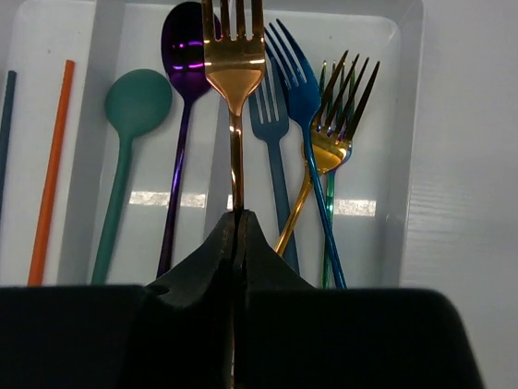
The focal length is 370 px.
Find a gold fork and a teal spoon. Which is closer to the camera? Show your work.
Gold fork: pixel (234, 61), depth ≈ 13.5 cm
Teal spoon: pixel (138, 98), depth ≈ 22.3 cm
Compare the depths: 13.5 < 22.3
Answer: gold fork
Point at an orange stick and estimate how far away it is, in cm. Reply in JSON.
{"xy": [42, 232], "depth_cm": 23.1}
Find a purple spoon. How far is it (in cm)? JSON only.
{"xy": [182, 45], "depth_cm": 21.0}
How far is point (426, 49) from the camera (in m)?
0.22
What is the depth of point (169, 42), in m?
0.21
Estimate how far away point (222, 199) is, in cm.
22.4
